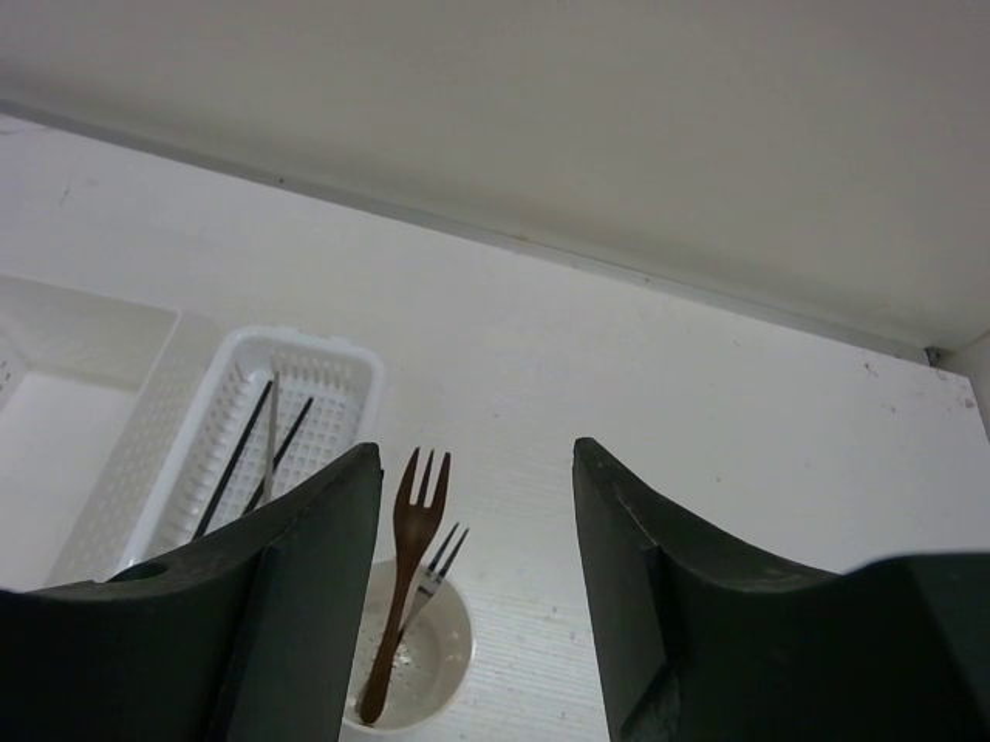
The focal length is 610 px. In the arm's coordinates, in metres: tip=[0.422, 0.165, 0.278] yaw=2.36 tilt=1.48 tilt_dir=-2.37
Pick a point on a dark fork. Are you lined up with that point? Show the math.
Dark fork: at (418, 518)
Where the gripper would land if lowered straight down: (410, 631)
Error right in the image ≈ -0.003 m
Error up in the image ≈ 0.042 m
Image right, in the arm's axes = (cos(yaw), sin(yaw)) = (cos(2.36), sin(2.36)) = (-0.710, 0.704)
Image up, in the arm's axes = (-sin(yaw), cos(yaw)) = (-0.704, -0.710)
Move = error right * image right + error up * image up = -0.003 * (-0.710, 0.704) + 0.042 * (-0.704, -0.710) = (-0.027, -0.032) m
New position = tip + move = (0.422, 0.165) + (-0.027, -0.032) = (0.395, 0.133) m
Length of the move = sqrt((-0.027)^2 + (-0.032)^2) = 0.042 m
Lined up (within 0.02 m)? 0.042 >= 0.02, so no
